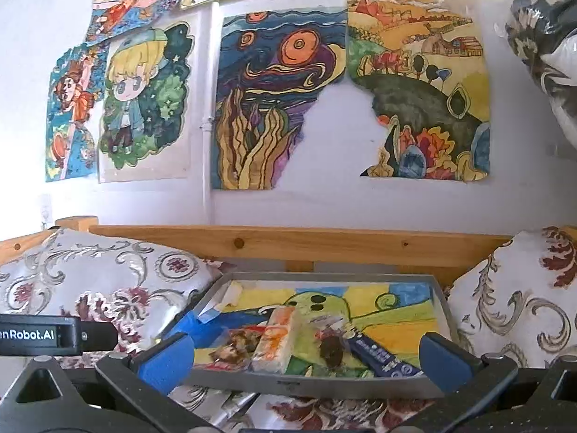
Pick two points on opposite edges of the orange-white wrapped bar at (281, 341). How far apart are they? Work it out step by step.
Real size ~ 4.0 cm
Opposite edges: (263, 334), (294, 346)
Apparent size = sqrt((294 - 263)**2 + (346 - 334)**2) = 33 px
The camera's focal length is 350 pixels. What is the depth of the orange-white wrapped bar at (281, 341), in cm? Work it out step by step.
Distance = focal length * real size / apparent size = 350 * 4.0 / 33 = 42.4 cm
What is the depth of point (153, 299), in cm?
47.1
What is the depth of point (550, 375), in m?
0.07
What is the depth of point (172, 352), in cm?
10.8
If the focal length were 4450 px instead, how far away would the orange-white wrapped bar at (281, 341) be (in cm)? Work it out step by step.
Distance = focal length * real size / apparent size = 4450 * 4.0 / 33 = 539.4 cm
